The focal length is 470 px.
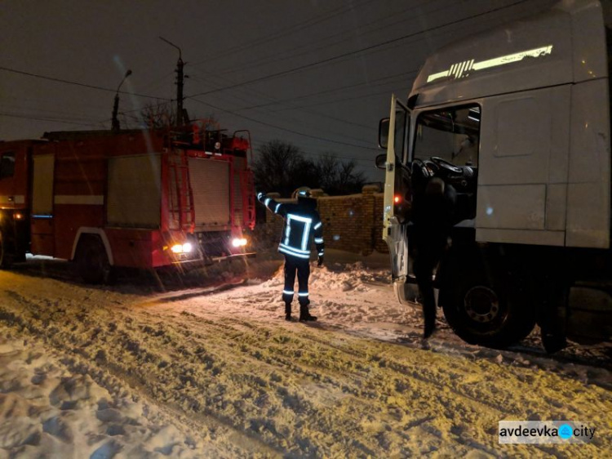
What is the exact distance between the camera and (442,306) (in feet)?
18.1

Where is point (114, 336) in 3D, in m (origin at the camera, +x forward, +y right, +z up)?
(5.64, -2.30, -1.29)

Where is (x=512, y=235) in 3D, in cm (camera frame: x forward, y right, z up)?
(483, 212, -6)

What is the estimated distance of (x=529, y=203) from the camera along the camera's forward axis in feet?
15.4

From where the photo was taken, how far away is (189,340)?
5.52 metres

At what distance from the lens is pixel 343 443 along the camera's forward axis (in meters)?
3.18

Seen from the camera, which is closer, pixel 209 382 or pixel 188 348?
pixel 209 382

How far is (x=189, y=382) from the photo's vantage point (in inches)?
167

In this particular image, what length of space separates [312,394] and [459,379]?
141 cm

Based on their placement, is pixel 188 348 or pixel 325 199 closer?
pixel 188 348

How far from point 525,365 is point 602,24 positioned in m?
3.32

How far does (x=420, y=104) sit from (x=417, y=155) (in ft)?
2.24

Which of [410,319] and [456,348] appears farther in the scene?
[410,319]

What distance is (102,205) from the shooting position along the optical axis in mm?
9141

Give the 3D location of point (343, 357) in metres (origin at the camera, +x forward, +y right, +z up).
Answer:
(4.89, 0.40, -1.33)

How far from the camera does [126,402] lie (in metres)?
3.76

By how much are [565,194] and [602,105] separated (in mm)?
854

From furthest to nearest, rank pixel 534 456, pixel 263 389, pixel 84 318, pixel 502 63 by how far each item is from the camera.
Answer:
pixel 84 318
pixel 502 63
pixel 263 389
pixel 534 456

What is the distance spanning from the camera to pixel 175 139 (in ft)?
28.0

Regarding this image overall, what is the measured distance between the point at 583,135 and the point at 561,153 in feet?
0.77

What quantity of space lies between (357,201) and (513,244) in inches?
430

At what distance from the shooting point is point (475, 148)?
6.80 m

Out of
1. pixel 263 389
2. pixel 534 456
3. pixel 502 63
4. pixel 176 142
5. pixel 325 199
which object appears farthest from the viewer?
pixel 325 199
